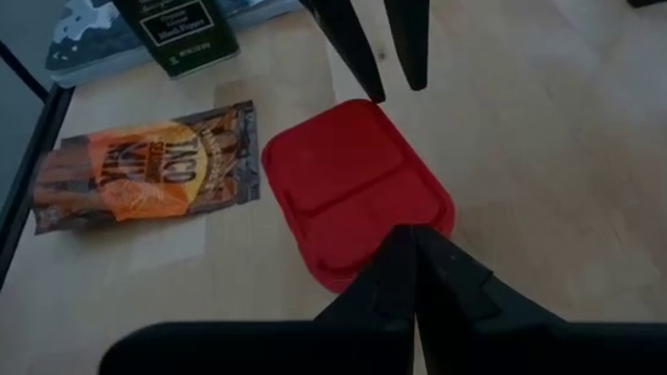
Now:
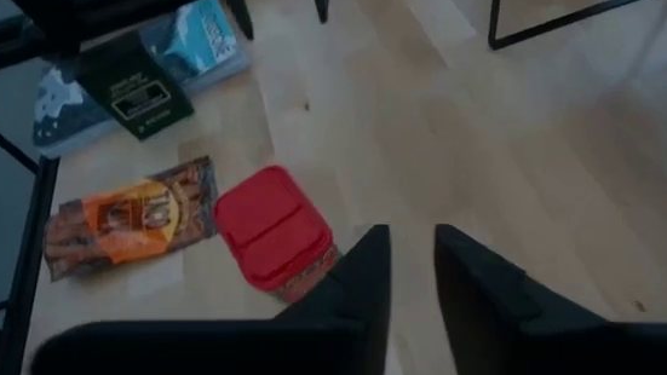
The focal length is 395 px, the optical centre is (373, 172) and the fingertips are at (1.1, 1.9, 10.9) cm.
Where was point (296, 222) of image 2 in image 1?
[398, 187]
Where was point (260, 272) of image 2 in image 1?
[334, 259]
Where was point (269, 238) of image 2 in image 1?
[351, 207]
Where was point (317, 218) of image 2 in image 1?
[433, 183]
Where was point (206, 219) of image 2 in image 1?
[241, 178]
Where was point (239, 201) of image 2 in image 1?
[308, 141]
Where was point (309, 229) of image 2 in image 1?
[420, 198]
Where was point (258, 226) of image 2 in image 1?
[335, 186]
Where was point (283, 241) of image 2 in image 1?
[376, 213]
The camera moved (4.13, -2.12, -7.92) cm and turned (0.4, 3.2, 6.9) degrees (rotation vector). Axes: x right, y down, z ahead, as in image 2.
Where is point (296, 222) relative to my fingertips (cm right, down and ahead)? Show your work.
Same point in image 1: (398, 187)
Lens distortion: small
With the camera's turn undone = (398, 187) rotated by (-0.4, -3.2, -6.9) degrees = (378, 188)
Disparity in x = 378 - 296 = 82 px
Pixels from centre = 378 - 373 = 5 px
Depth = (focal length * move right - pixels from centre * move ahead) / disparity = (395 * 4.13 - 5 * (-7.92)) / 82 = (1631.35 - (-39.6)) / 82 = 1670.95 / 82 = 20.4 cm
Right of the camera = (x - centre x) * depth / focal length = (296 - 373) * 20.4 / 395 = -4.0 cm
Down from the camera = (y - centre y) * depth / focal length = (222 - 172) * 20.4 / 395 = 2.6 cm
Offset = (right, down, depth) - fingertips = (-4.0, 2.6, 20.4) - (1.1, 1.9, 10.9) = (-5.1, 0.7, 9.5) cm
Between the fingers? no
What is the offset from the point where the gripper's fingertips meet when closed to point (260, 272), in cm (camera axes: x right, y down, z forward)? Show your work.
Same point in image 1: (334, 259)
Lens distortion: small
With the camera's turn undone = (334, 259) rotated by (-0.4, -3.2, -6.9) degrees = (323, 268)
Disparity in x = 323 - 260 = 63 px
Pixels from centre = 323 - 373 = -50 px
Depth = (focal length * move right - pixels from centre * move ahead) / disparity = (395 * 4.13 - (-50) * (-7.92)) / 63 = (1631.35 - 396) / 63 = 1235.35 / 63 = 19.6 cm
Right of the camera = (x - centre x) * depth / focal length = (260 - 373) * 19.6 / 395 = -5.6 cm
Down from the camera = (y - centre y) * depth / focal length = (272 - 172) * 19.6 / 395 = 5.0 cm
Offset = (right, down, depth) - fingertips = (-5.6, 5.0, 19.6) - (1.1, 1.9, 10.9) = (-6.7, 3.1, 8.7) cm
Between the fingers? no
